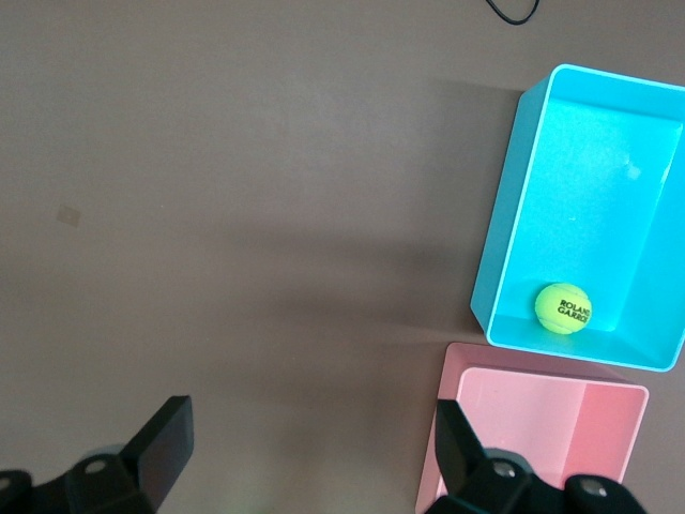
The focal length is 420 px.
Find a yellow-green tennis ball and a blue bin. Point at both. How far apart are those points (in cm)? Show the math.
Yellow-green tennis ball: pixel (562, 304), depth ≈ 53.4 cm
Blue bin: pixel (589, 214), depth ≈ 56.6 cm
Offset in the image plane ≈ 13.2 cm
Depth offset = 56.6 - 53.4 = 3.2 cm
Straight-line distance = sqrt(offset in the image plane^2 + depth offset^2) = sqrt(13.2^2 + 3.2^2) = 13.6 cm
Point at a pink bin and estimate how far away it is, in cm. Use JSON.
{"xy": [567, 414], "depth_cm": 62.7}
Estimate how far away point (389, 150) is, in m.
0.55
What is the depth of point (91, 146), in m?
0.54
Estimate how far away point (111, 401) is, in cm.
61.9
